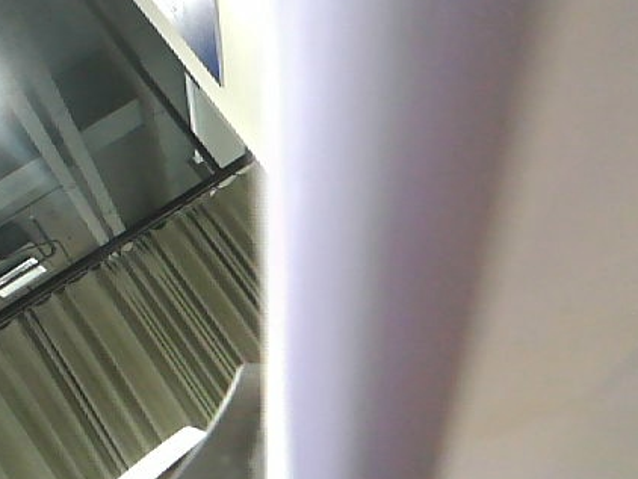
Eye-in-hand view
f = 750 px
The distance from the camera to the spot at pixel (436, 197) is 0.07 meters.
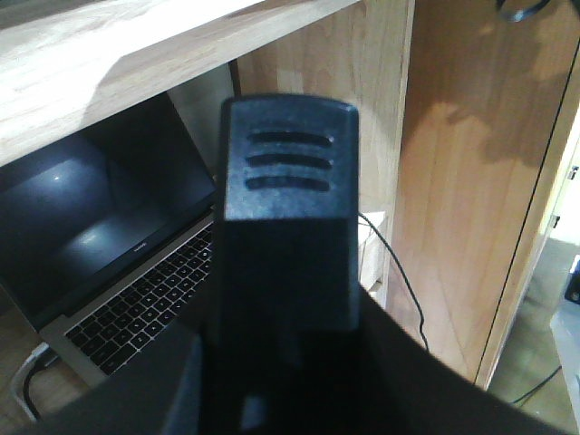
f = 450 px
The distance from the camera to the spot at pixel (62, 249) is 0.55 meters.
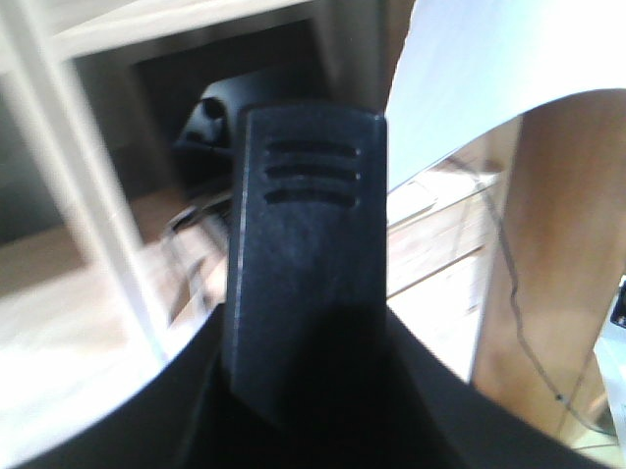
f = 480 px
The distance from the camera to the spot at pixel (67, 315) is 0.59 meters.
